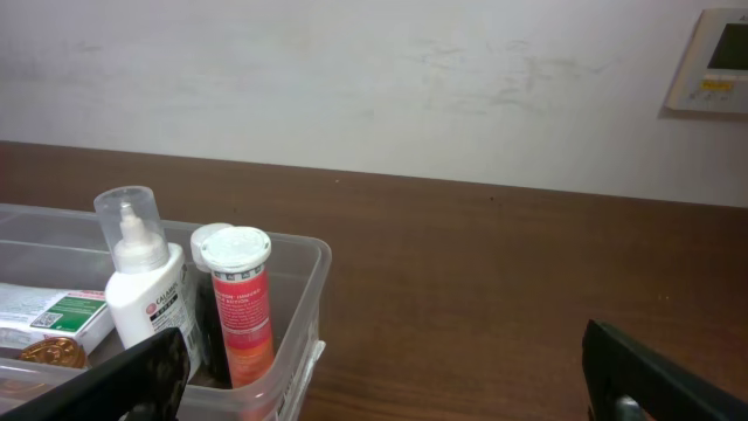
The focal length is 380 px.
<question>What's the left-right separation from the fingertips to the white cap at (237, 247)? Reply in plain English.</question>
<answer>68 mm to the left to line up with the white cap at (237, 247).</answer>
<question>The white bottle at (149, 291) is to the right of the end effector, true?</question>
<answer>No</answer>
<question>Along the line the hand is pointing, how far ahead of the fingertips does the white bottle at (149, 291) lie? Reply in plain English.</question>
<answer>It's 112 mm.</answer>
